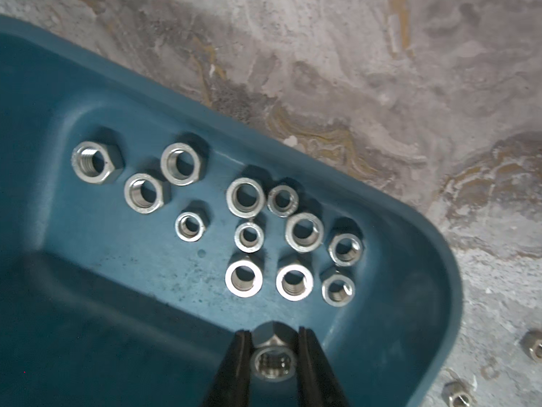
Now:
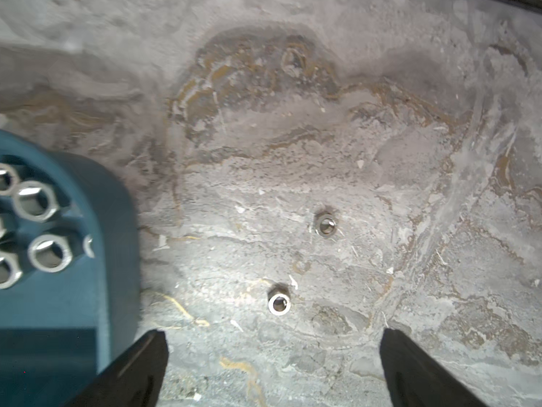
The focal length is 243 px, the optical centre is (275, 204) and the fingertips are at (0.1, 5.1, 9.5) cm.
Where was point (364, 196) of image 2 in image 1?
out of view
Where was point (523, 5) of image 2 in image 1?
out of view
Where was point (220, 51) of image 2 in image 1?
[518, 148]
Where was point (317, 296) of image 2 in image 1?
[490, 405]
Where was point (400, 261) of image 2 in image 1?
out of view
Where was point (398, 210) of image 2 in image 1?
out of view
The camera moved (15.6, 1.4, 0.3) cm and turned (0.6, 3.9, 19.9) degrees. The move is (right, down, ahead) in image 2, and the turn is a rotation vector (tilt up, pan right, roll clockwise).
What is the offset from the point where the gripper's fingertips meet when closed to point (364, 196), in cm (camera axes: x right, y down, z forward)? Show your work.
Match in image 1: out of view, so can't triangulate
Depth by eye ~ 18.3 cm
Right of the camera = (x - centre x) * depth / focal length = (364 - 275) * 18.3 / 243 = 6.7 cm
Down from the camera = (y - centre y) * depth / focal length = (196 - 204) * 18.3 / 243 = -0.6 cm
Offset = (right, down, depth) - fingertips = (6.7, -0.6, 18.3) - (0.1, 5.1, 9.5) = (6.6, -5.7, 8.8) cm
If I closed now, would that point be between the fingertips? no
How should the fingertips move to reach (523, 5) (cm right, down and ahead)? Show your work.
Match in image 1: out of view, so can't triangulate
Depth by eye ~ 17.4 cm
Right of the camera ~ 17.8 cm
Down from the camera ~ -13.2 cm
Offset = (right, down, depth) - fingertips = (17.8, -13.2, 17.4) - (0.1, 5.1, 9.5) = (17.7, -18.3, 7.9) cm
If I closed now, would that point be between the fingertips? no
